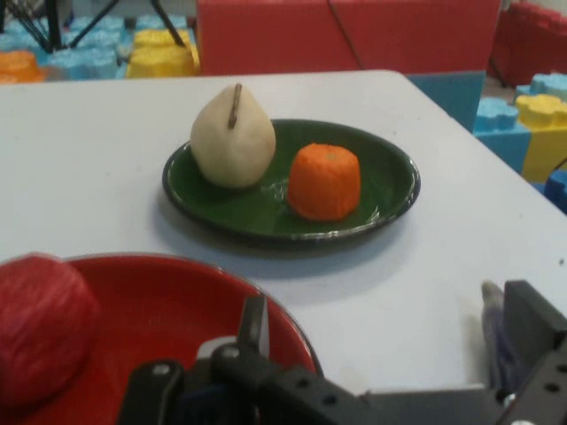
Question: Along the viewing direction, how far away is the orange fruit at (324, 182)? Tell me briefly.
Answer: Roughly 43.9 centimeters.

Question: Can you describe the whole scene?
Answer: A white table holds two coloured dishes with food-like items on them, and black gripper parts show along the bottom edge. Large, brightly coloured toy blocks can be seen around the table in the background.

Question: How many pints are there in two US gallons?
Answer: There are 16 US pints in two US gallons.

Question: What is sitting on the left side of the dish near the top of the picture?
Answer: It is a cream-coloured pear with a brown stem.

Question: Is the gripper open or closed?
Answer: It is open.

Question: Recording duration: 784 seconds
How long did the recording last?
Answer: The recording lasted 784 seconds.

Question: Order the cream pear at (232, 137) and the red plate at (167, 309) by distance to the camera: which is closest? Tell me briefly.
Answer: Closer: the red plate

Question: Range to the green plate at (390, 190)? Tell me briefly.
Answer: 48.5 centimeters or so.

